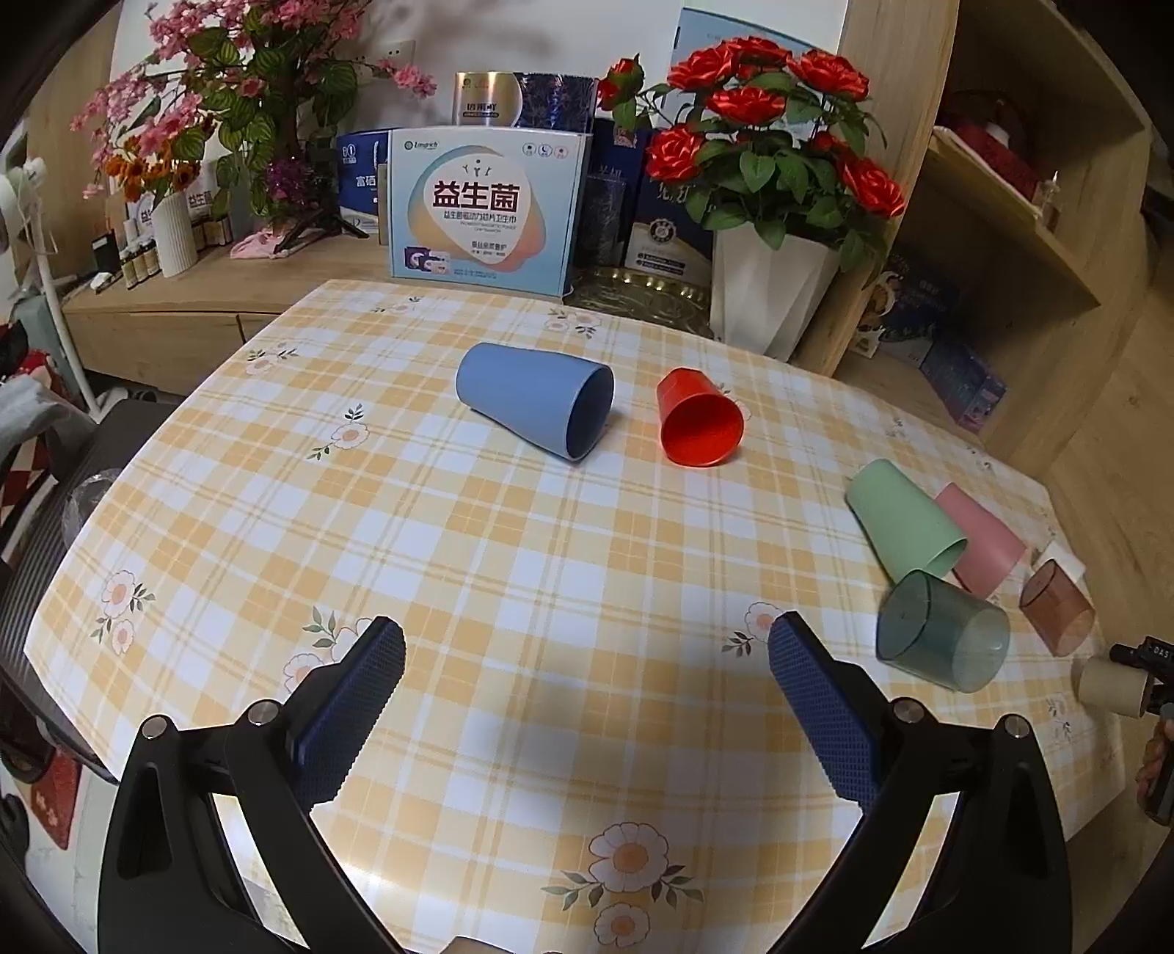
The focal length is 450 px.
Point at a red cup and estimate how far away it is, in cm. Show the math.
Pixel: (703, 425)
Edges: (660, 419), (741, 413)
Apparent span = sqrt((741 - 660)^2 + (419 - 413)^2) = 81 px
True span ≈ 6.6 cm
Depth = focal length * true span / apparent span = 450 * 6.6 / 81 = 36.7 cm
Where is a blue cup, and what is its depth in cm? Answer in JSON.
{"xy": [552, 398], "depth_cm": 29.3}
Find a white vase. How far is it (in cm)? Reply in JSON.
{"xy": [768, 293], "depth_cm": 47.0}
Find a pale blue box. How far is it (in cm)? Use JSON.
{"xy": [483, 200], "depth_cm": 50.6}
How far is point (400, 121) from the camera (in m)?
0.630
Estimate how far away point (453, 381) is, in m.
0.385
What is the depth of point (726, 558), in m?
0.298
